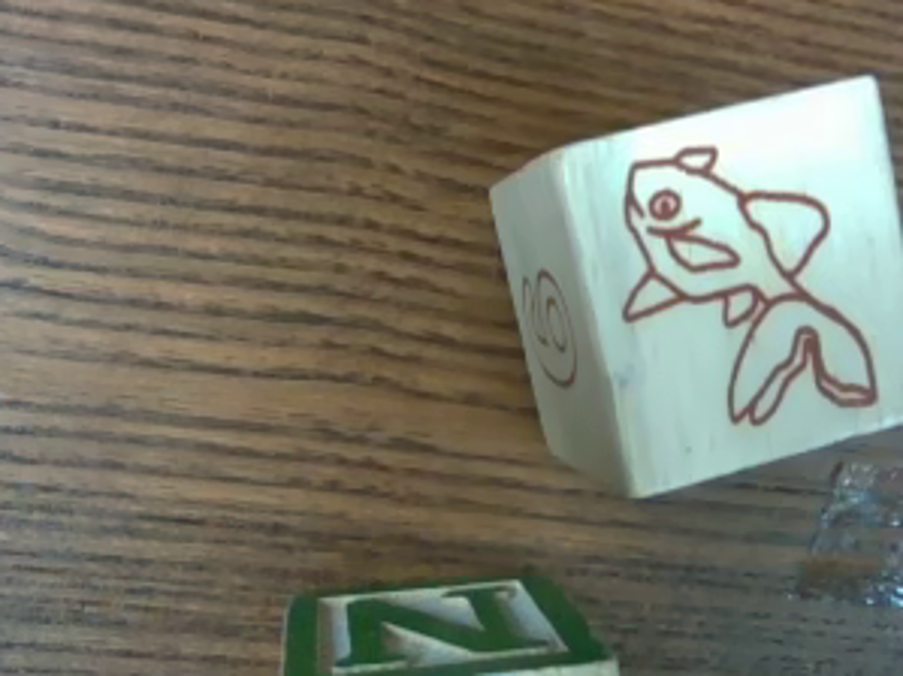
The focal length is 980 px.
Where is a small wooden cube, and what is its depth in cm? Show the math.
Position in the image: (699, 230)
Edges: (679, 122), (757, 463)
Size in pixels = √((757 - 679)² + (463 - 122)²) = 350 px
Physical size ≈ 3.0 cm
Distance from the camera = focal length · physical size / size in pixels = 980 · 3.0 / 350 = 8.4 cm
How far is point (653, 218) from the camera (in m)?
0.082
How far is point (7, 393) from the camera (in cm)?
10.4
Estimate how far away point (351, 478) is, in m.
0.111
